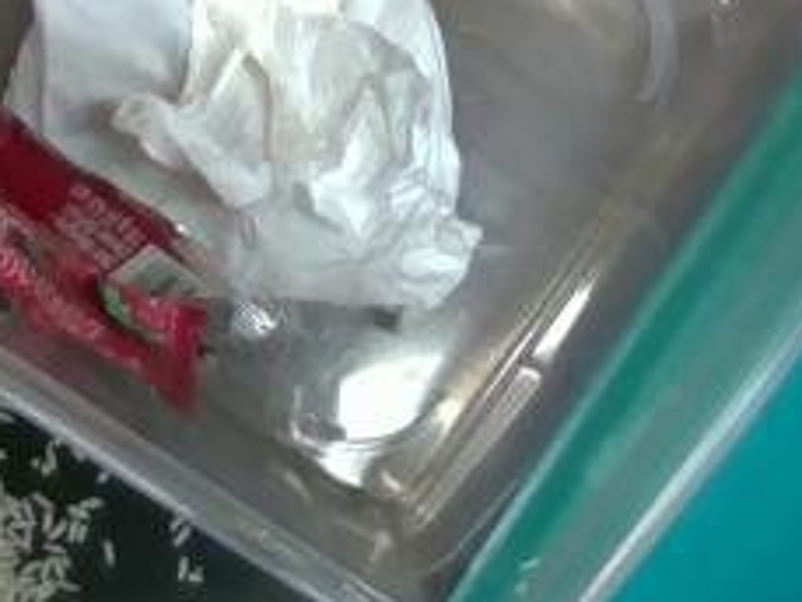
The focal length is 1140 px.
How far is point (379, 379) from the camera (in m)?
0.29
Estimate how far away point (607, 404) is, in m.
0.28
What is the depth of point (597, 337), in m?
0.29
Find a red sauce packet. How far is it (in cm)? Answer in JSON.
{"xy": [1, 187], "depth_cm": 25.5}
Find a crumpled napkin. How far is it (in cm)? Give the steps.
Position in the image: (264, 68)
Endpoints: (33, 3), (444, 40)
Apparent span = sqrt((444 - 33)^2 + (40 - 3)^2) = 413 px
Physical span: about 9.4 cm
Distance from the camera = focal length * physical span / apparent span = 1140 * 9.4 / 413 = 25.9 cm
